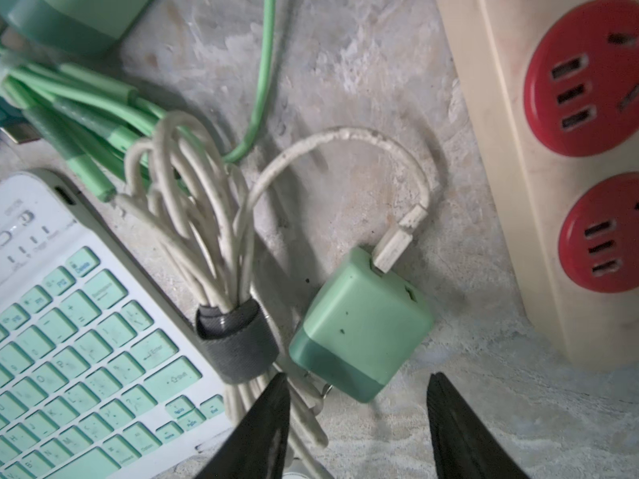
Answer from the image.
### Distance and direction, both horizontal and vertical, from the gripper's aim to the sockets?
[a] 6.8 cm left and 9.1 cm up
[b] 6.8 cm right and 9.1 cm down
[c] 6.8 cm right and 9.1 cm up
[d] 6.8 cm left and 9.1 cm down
[c]

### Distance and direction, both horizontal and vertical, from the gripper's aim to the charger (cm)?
0.2 cm right and 1.5 cm up

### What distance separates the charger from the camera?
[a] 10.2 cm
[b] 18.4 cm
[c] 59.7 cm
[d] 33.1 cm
[a]

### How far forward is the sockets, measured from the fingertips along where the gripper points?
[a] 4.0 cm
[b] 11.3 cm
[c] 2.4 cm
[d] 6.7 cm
[c]

